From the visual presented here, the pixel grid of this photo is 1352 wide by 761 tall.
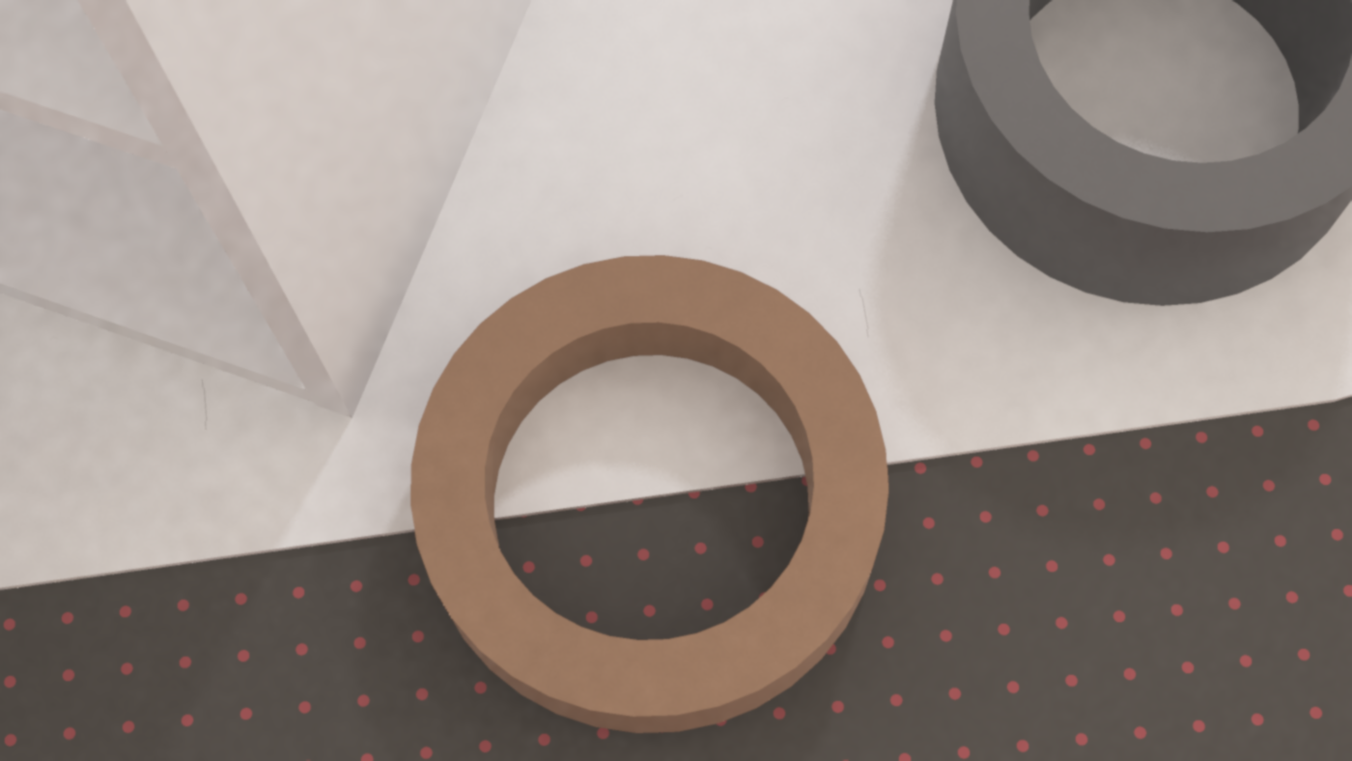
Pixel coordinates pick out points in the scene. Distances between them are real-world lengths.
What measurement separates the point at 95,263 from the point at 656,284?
0.459 ft

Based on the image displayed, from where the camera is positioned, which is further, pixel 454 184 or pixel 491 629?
pixel 454 184

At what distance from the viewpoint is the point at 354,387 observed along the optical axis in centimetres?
50.1

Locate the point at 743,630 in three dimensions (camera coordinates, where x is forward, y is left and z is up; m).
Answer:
(0.466, -0.015, -0.056)

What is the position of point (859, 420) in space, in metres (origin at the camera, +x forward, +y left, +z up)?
(0.481, -0.043, -0.009)

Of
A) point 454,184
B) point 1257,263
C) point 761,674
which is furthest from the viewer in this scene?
point 454,184

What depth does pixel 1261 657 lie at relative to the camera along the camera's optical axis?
0.49 meters

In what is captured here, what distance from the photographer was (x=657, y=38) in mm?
539

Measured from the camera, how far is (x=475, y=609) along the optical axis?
46.8cm

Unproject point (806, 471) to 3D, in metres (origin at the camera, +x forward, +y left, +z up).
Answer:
(0.496, -0.031, -0.022)

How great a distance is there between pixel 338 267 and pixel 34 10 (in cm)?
10.0

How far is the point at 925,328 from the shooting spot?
51.3 cm

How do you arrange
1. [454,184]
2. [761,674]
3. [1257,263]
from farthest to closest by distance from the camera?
1. [454,184]
2. [1257,263]
3. [761,674]

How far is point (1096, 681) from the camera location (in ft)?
1.60

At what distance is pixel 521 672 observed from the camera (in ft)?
1.52

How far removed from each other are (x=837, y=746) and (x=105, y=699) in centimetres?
17.3

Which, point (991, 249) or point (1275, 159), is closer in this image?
point (1275, 159)

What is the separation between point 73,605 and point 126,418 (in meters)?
0.05

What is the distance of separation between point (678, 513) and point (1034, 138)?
0.12 metres

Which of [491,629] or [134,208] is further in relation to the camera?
[134,208]

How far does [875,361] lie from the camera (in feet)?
1.68

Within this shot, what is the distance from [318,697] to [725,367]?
125mm

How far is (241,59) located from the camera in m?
0.36
